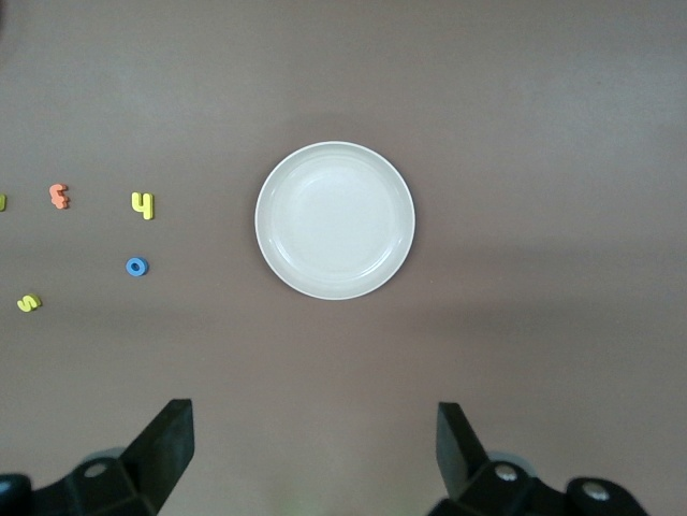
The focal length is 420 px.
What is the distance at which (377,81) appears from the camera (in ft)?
1.64

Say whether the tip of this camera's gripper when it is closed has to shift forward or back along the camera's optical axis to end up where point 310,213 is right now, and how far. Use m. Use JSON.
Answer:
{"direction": "forward", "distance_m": 0.368}

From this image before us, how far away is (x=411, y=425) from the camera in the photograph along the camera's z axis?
0.61m

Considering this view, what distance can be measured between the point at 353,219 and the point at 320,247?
5.7cm

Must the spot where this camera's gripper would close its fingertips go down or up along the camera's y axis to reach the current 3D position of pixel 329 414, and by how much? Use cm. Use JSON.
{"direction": "down", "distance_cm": 16.6}

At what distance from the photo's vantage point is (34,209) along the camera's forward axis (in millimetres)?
537

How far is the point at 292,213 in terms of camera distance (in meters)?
0.53

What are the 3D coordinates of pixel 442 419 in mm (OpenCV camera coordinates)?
(33, 54, 139)

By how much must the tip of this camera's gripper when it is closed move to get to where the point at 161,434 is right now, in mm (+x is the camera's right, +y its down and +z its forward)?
(-45, -7, -40)

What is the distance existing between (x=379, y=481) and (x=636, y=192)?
1.780 feet

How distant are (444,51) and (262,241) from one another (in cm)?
31.8

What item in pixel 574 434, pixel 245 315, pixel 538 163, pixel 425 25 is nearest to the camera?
pixel 425 25

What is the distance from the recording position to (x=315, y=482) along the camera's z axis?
2.079 feet

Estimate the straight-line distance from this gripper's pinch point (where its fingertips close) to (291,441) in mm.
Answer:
505

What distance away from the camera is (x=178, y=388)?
59.8cm

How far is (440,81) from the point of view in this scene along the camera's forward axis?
1.639ft

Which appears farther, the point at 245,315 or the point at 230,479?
the point at 230,479

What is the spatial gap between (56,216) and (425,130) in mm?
490

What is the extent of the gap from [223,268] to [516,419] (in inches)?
18.65

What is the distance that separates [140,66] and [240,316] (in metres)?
0.34

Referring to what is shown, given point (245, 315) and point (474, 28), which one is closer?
point (474, 28)

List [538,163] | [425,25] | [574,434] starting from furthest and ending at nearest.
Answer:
[574,434] > [538,163] > [425,25]

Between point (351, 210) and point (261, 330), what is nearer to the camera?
point (351, 210)

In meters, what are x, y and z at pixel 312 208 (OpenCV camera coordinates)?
(-0.042, -0.066, 0.530)

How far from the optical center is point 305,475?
631mm

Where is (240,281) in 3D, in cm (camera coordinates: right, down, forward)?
(-14.2, 2.9, 56.0)

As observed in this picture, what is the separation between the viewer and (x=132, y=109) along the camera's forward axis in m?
0.51
